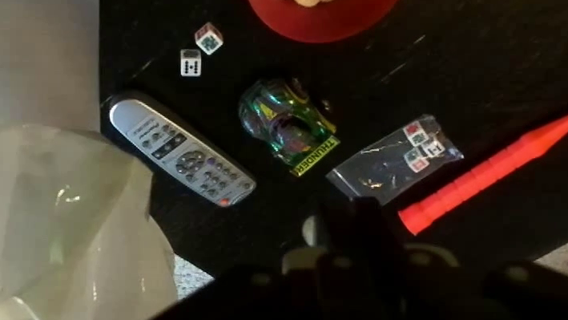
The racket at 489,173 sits 24 in from the camera.
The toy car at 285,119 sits 19 in from the camera.
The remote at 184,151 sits 21 in from the camera.
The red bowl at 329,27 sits 18 in from the camera.
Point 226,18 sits 18 in from the camera.
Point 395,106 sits 22 in from the camera.
